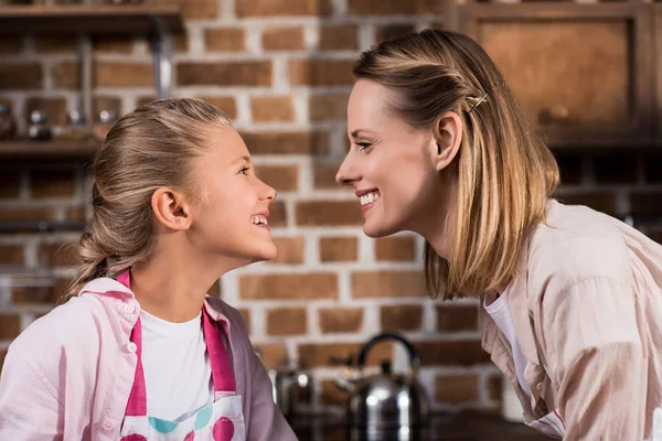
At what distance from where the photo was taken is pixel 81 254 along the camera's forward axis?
1464 millimetres

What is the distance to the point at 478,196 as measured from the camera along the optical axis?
134cm

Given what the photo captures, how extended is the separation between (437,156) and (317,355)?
1.05 m

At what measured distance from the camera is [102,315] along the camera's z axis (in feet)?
4.34

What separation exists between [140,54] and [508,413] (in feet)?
4.49

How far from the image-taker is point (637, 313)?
118 cm

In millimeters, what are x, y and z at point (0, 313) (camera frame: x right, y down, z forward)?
(-872, 246, 2279)

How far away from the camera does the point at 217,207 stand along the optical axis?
4.71 feet

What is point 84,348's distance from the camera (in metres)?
1.28

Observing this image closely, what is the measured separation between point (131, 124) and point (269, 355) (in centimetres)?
100

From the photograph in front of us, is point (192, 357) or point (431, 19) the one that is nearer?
point (192, 357)

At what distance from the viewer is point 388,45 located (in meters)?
1.46

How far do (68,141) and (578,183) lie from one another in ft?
4.40

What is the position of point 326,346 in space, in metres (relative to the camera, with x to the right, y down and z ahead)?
(-0.01, 0.34, 2.31)

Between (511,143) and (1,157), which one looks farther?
(1,157)

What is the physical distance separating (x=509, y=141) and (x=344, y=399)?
1.15 metres

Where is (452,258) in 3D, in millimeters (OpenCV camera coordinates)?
(189, 59, 1338)

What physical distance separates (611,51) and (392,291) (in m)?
0.83

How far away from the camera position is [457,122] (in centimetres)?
136

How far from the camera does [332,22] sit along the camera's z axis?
2309mm

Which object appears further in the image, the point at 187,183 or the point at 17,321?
the point at 17,321
